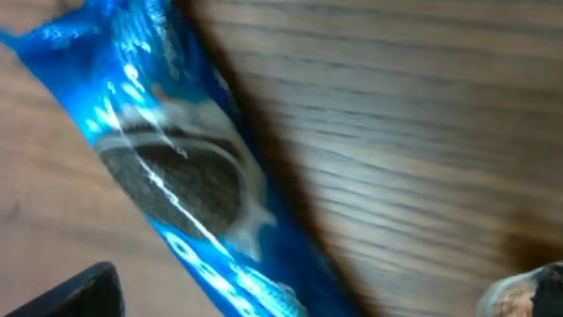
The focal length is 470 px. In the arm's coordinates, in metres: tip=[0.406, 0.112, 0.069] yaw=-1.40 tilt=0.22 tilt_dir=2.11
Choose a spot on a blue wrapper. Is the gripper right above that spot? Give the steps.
Blue wrapper: pixel (117, 57)
Where the gripper would land: (371, 114)
Error right in the image ≈ -0.070 m
Error up in the image ≈ 0.026 m
Image right, in the arm's axes = (cos(yaw), sin(yaw)) = (cos(-1.40), sin(-1.40)) = (0.170, -0.985)
Image up, in the arm's axes = (-sin(yaw), cos(yaw)) = (0.985, 0.170)
Move = error right × image right + error up × image up = -0.070 × (0.170, -0.985) + 0.026 × (0.985, 0.170) = (0.014, 0.073) m
Target = tip + move = (0.406, 0.112) + (0.014, 0.073) = (0.420, 0.185) m
Distance to move = √(0.014² + 0.073²) = 0.074 m
Lined up (within 0.02 m)? 0.074 ≥ 0.02, so no
